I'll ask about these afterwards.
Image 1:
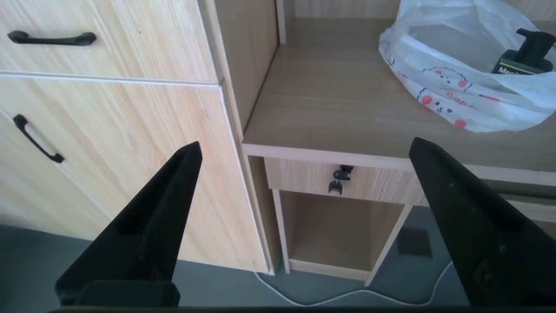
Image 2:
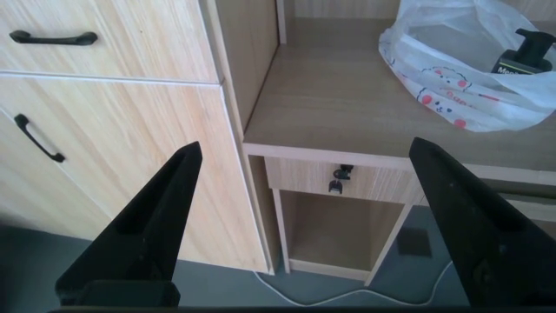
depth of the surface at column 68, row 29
36.1 cm
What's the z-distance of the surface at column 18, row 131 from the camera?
54.2 cm
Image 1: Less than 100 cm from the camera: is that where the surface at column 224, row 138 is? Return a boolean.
true
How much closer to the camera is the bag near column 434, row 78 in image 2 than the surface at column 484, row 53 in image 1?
8.1 cm
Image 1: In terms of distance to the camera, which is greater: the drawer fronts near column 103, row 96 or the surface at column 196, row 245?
the surface at column 196, row 245
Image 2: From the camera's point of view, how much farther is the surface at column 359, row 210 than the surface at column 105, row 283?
89.8 cm
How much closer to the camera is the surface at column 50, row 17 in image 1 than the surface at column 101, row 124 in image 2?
13.5 cm
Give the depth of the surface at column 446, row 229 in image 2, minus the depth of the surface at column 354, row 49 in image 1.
-51.1 cm
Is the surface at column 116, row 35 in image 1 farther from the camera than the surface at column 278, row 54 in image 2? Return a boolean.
false
